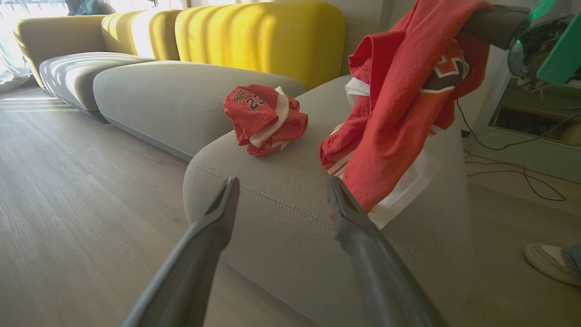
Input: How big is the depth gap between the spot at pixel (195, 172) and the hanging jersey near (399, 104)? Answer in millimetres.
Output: about 287 mm
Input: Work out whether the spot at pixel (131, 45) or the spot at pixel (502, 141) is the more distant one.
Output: the spot at pixel (131, 45)
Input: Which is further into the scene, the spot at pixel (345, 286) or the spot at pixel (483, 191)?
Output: the spot at pixel (483, 191)
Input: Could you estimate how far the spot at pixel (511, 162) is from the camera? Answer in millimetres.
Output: about 1153 mm
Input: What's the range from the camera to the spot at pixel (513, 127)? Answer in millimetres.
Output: about 1112 mm
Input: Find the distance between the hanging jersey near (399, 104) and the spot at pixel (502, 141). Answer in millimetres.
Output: about 1428 mm
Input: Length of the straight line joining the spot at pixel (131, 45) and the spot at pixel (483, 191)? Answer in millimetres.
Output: about 2677 mm
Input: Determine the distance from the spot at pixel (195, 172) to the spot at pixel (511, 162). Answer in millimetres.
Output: about 1564 mm
